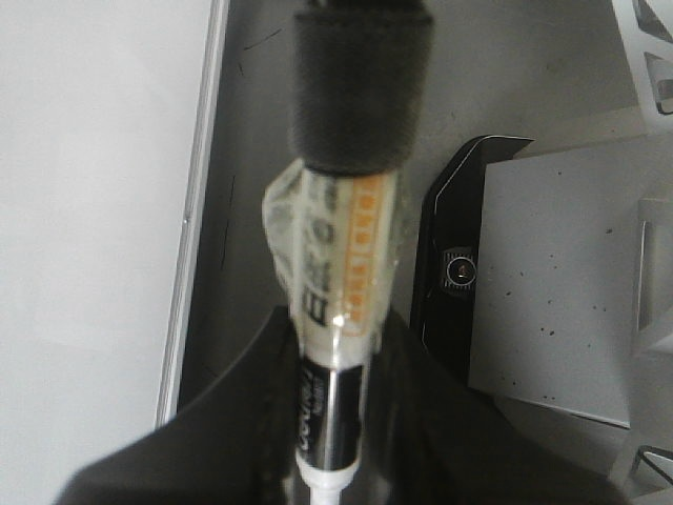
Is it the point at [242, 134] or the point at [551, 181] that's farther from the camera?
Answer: The point at [242, 134]
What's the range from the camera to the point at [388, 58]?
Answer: 2.9 inches
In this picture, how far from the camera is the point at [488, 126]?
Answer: 42.3 inches
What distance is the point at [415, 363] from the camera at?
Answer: 3.7 inches
